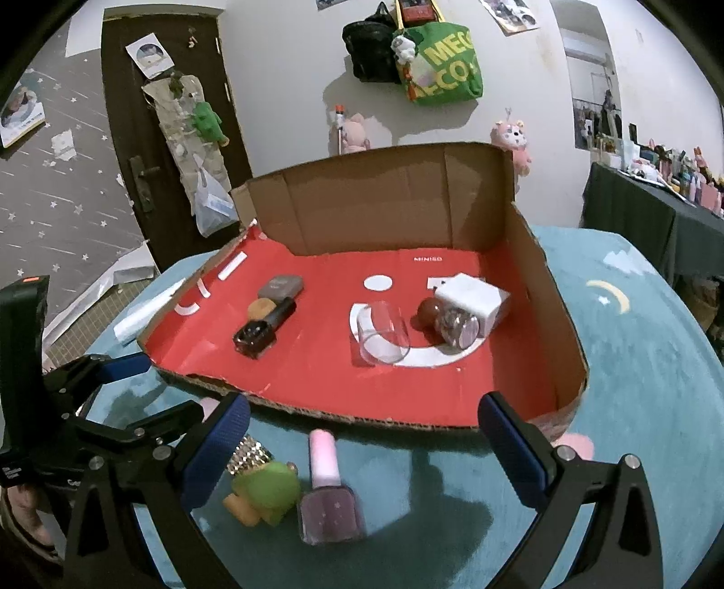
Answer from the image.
Input: I'd like to know the distance between the dark nail polish bottle seen at 262,329 and the green toy seen at 264,492. Tell me briefly.
Output: That's roughly 16 centimetres.
Input: Out of the white box seen at 473,297 and the cardboard box seen at 534,254, which one is the farther away? Tell me briefly.
Output: I'd go with the white box.
Input: Tell me the distance from the camera to the green toy seen at 264,492. Tell me briefly.
Output: Roughly 12 centimetres from the viewpoint.
Input: Work out how far the point at 451,366 is from the pink nail polish bottle seen at 328,490. Tell me briefly.
Output: Around 13 centimetres, point to point.
Input: Please determine how far apart the point at 493,319 and the white box seen at 473,297 are. Tell me briefly.
Output: Best guess: 3 centimetres.
Input: Out of the dark nail polish bottle seen at 262,329 and the pink nail polish bottle seen at 328,490, which is closer in? Tell me briefly.
Output: The pink nail polish bottle sits closer.
Input: How far off is the cardboard box seen at 534,254 from the point at 497,260? Tell me briefly.
Output: Best guess: 11 centimetres.
